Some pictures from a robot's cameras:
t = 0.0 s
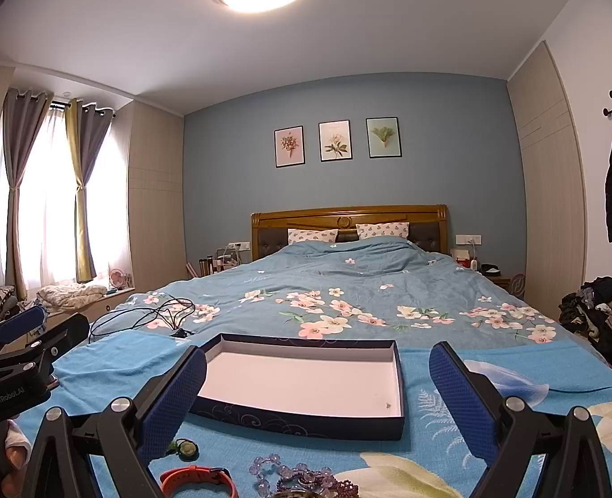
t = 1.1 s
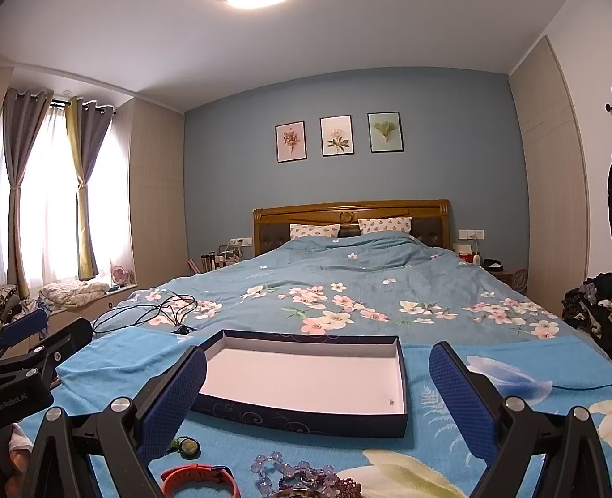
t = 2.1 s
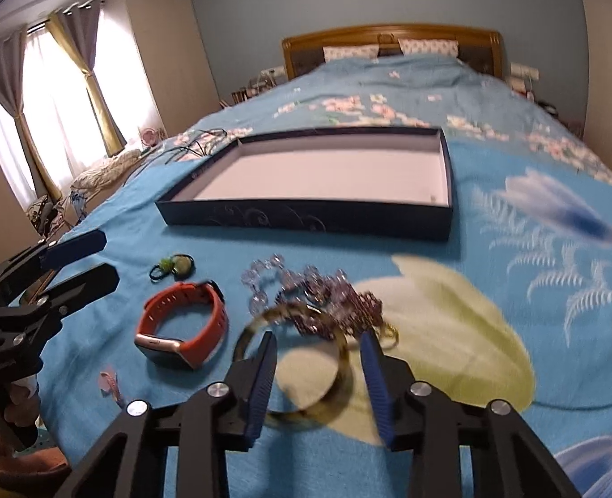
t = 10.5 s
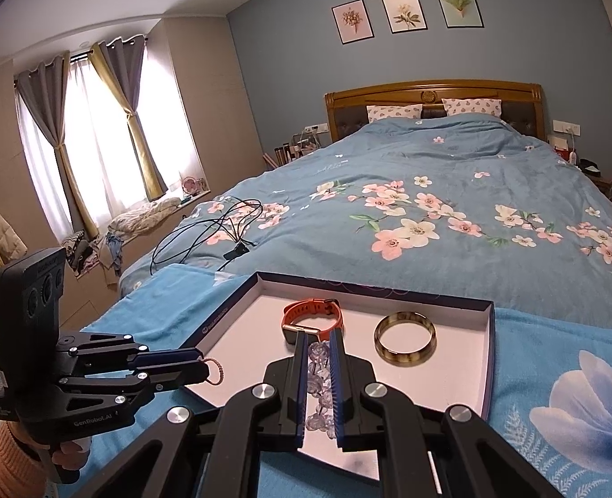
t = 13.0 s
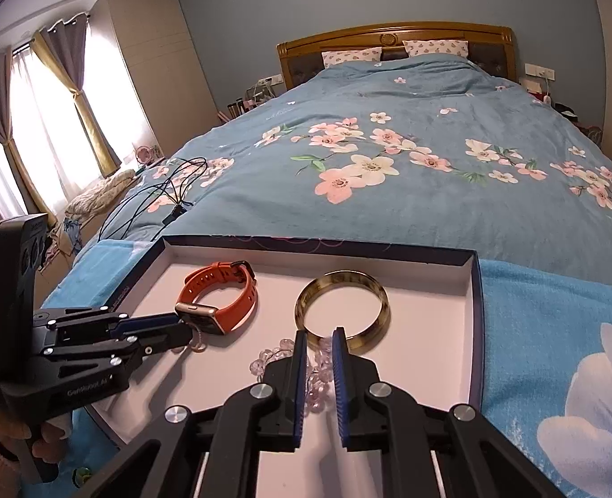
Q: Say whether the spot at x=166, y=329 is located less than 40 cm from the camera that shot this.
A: Yep
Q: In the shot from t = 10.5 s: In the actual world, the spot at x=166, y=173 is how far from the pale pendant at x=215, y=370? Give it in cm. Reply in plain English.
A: Somewhere around 262 cm.
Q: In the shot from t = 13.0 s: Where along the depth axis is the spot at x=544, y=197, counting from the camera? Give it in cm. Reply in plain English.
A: The camera is 33 cm from the spot at x=544, y=197.
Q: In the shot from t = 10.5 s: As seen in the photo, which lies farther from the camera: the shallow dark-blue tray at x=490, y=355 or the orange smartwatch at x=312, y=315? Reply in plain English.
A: The orange smartwatch is further.
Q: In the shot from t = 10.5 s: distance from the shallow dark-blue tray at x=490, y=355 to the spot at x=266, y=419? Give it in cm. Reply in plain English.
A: Looks like 20 cm.
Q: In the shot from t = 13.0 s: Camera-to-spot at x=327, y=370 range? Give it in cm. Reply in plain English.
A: 15 cm.
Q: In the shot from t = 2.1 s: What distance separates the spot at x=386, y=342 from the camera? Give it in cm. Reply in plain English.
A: It's 14 cm away.
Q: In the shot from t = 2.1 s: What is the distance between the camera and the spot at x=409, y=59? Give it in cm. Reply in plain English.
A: I'd estimate 147 cm.
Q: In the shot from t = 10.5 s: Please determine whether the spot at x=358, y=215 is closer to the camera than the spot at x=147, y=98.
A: Yep
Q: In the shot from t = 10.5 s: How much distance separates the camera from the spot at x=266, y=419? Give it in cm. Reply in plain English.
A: 7 cm, roughly.
